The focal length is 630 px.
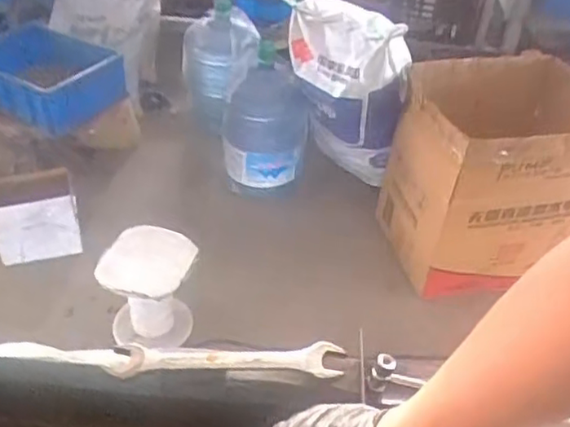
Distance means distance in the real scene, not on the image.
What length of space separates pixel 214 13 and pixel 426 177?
3.207ft

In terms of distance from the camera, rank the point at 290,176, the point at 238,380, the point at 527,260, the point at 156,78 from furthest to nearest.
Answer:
the point at 156,78 > the point at 290,176 > the point at 527,260 > the point at 238,380

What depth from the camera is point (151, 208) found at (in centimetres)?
194.8

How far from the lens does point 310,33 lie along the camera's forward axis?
5.349ft

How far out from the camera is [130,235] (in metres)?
1.418

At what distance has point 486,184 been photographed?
144.3 centimetres

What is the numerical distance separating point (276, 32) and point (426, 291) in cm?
115.8

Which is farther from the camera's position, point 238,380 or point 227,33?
point 227,33

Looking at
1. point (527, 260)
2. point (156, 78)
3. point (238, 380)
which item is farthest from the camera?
point (156, 78)

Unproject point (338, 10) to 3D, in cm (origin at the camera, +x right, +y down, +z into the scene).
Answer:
(13.3, -50.9, 157.0)

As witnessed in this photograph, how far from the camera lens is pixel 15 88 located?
1622 mm

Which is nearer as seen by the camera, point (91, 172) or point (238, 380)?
point (238, 380)

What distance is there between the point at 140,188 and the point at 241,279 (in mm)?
432

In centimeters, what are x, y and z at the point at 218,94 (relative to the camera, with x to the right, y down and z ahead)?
(-20.1, -35.8, 187.9)

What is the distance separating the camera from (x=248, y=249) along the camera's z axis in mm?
2011

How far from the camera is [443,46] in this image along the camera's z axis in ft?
8.311

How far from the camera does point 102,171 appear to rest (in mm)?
1897

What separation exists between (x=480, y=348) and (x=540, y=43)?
7.174 ft

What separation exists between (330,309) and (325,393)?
5.096 feet

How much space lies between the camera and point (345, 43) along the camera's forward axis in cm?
161.1

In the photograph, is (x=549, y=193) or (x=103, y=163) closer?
(x=549, y=193)

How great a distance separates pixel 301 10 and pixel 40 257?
948 mm

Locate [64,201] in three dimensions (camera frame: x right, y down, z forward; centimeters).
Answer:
(-57.9, -3.1, 163.9)
